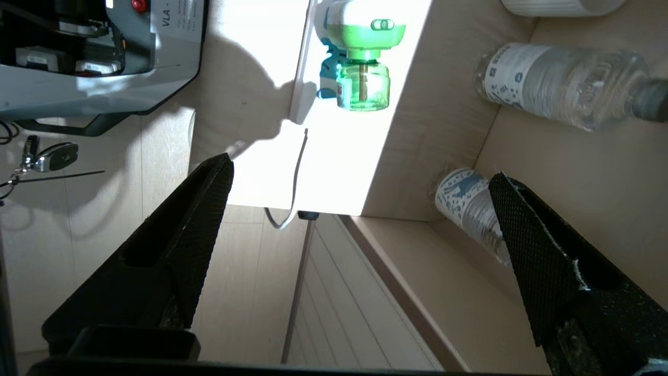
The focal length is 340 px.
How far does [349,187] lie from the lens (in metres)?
0.42

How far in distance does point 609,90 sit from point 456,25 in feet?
0.55

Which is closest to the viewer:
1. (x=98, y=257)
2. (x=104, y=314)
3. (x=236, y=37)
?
(x=104, y=314)

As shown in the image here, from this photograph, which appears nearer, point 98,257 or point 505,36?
point 505,36

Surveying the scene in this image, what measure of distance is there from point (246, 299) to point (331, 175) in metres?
1.17

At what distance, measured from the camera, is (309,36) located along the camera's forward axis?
296 mm

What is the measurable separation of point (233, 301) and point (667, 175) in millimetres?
1398

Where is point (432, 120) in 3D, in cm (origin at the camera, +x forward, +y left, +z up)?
(41.8, -12.2, 8.4)

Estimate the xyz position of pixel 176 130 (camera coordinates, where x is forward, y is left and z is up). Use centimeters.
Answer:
(102.8, 48.4, 17.6)

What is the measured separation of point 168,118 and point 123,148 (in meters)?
0.16

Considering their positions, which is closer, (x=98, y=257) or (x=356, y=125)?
(x=356, y=125)

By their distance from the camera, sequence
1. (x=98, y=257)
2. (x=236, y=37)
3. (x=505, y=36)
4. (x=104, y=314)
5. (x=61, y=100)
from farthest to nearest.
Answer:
(x=98, y=257), (x=61, y=100), (x=505, y=36), (x=236, y=37), (x=104, y=314)

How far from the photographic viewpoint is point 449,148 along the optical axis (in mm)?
444

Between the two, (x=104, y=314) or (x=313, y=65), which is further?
(x=313, y=65)

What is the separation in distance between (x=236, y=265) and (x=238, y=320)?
289 mm

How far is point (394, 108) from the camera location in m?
0.39

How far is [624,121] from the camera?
30.2 cm

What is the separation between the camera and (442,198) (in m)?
0.43

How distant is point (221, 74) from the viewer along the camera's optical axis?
31.7 cm

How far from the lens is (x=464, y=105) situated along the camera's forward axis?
42.4 cm

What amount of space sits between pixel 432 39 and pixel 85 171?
1.06 m

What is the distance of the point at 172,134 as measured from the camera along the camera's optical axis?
3.377 ft

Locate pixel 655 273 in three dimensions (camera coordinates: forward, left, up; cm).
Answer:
(27.0, -26.2, -7.0)
